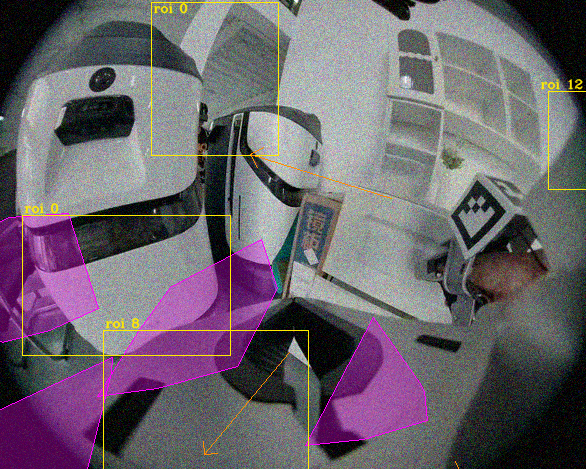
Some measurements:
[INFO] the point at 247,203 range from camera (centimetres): 64.5
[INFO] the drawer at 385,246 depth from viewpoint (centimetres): 23.5
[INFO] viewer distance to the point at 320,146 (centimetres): 75.2
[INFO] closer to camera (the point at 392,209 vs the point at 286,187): point at 392,209
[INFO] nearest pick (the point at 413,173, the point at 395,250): point at 395,250
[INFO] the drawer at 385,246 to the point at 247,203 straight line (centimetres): 59.4
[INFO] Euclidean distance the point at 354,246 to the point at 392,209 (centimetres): 10.3
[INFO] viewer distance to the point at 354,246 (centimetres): 27.0
